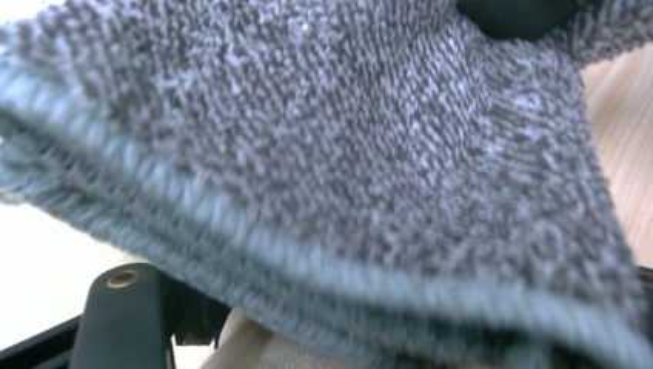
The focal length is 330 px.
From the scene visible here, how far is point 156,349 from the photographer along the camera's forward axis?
0.049 meters

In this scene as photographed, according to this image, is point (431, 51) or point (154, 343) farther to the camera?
point (431, 51)

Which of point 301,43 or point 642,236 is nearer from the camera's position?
point 301,43

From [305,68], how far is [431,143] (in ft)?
0.090

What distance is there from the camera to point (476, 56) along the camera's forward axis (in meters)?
0.072

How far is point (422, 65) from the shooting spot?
6.9 centimetres

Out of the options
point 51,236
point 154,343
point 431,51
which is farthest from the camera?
point 51,236

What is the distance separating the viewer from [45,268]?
0.337ft

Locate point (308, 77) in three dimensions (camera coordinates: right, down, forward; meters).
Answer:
(-0.003, -0.019, 0.060)

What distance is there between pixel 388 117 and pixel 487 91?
2.3 cm

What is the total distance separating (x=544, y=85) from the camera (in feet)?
0.219

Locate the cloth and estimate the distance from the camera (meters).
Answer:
(347,139), 0.060 meters

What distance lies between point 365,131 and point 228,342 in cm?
6.3

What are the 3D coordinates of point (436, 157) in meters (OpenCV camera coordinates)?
(0.021, -0.005, 0.062)

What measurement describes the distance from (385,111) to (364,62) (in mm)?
11

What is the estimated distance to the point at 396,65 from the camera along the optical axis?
0.221 feet

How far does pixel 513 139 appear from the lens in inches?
2.42

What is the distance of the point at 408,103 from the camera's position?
6.6 centimetres
